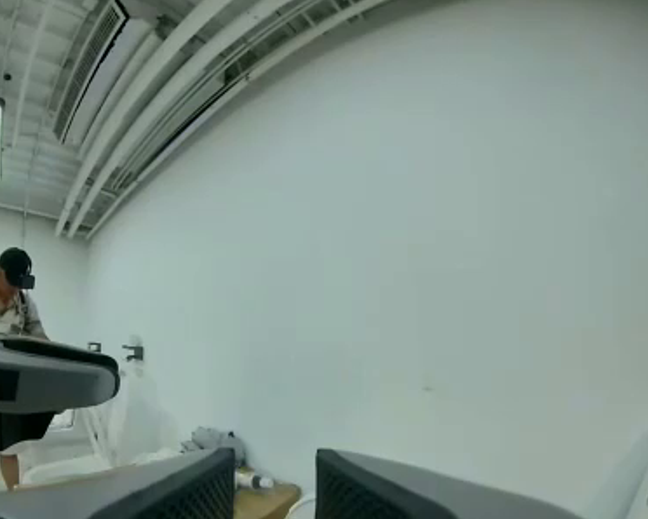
Estimate the distance from the camera to point (277, 202). (in cm) ~108cm
Distance from camera to point (115, 201) minus distance to point (218, 145): what is it? (in cm) ~69cm
Which sits further from the lens, point (434, 107) or point (147, 345)? Point (147, 345)
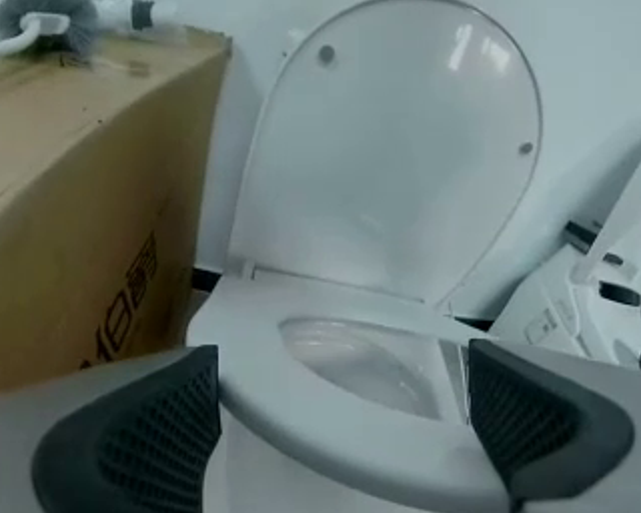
Estimate the distance from the camera to point (451, 47). (in cm) ~24cm
Distance from camera to point (395, 105) minus distance to point (75, 139): what is it? (in cm) ~13cm
Which sits further from the lens, point (541, 329) or point (631, 197)? Point (541, 329)
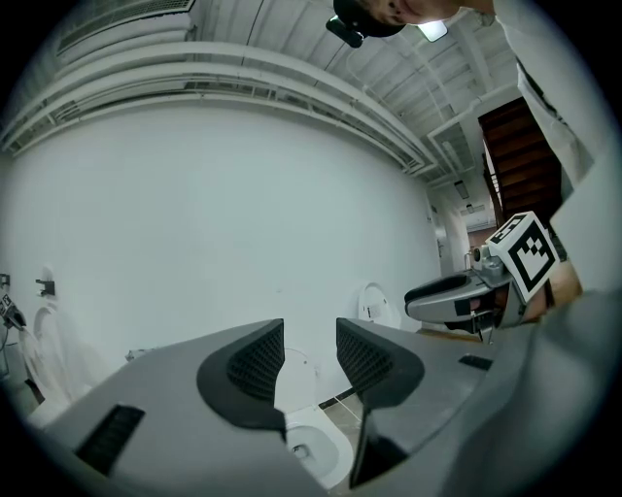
Estimate the distance from the camera to point (253, 285). (in cm) ~79cm
Distance from camera to point (207, 220) minus distance to point (255, 342): what is it? (in cm) ~65cm
Which sits further from the lens, point (352, 213) or point (211, 272)? Point (352, 213)
